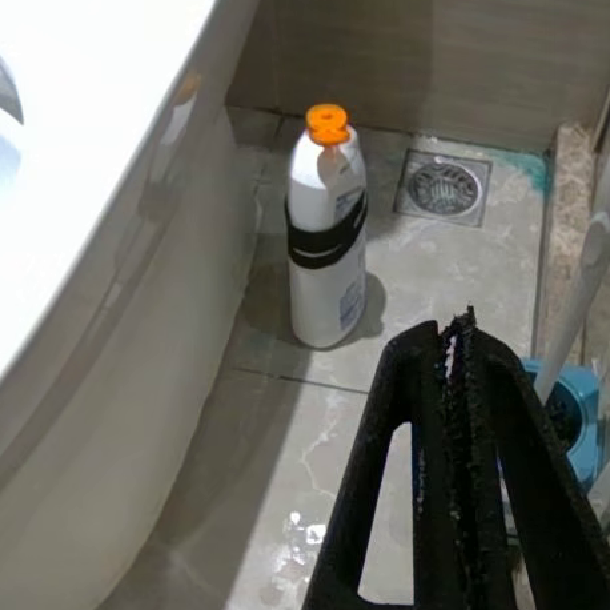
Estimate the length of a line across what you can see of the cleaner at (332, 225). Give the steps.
Actual size: about 6.8 cm
Opposite edges: (287, 225), (365, 225)
Size in pixels = 365 - 287 = 78 px
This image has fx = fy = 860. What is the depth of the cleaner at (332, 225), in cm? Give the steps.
Distance from the camera = focal length * actual size / size in pixels = 860 * 6.8 / 78 = 75.0 cm
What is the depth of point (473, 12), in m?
0.860
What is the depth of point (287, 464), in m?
0.790
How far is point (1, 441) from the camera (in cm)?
40.2
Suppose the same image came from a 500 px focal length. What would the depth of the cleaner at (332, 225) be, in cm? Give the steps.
Distance from the camera = focal length * actual size / size in pixels = 500 * 6.8 / 78 = 43.6 cm
